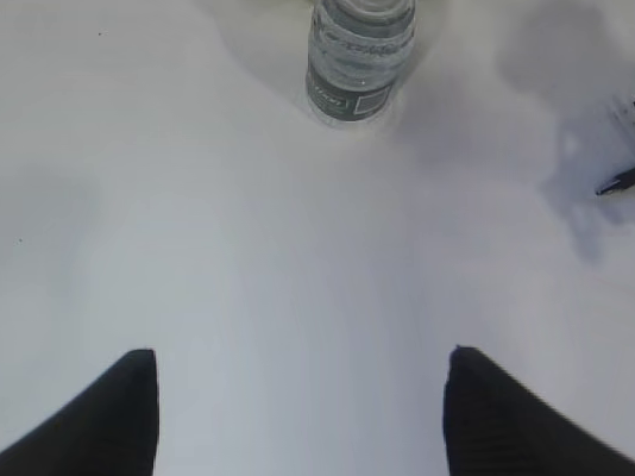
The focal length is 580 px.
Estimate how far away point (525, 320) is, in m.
0.413
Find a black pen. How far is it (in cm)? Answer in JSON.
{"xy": [628, 179], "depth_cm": 42.0}
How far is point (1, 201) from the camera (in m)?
0.426
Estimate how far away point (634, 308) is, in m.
0.414
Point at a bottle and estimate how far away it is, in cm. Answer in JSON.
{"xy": [364, 14], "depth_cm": 29.2}
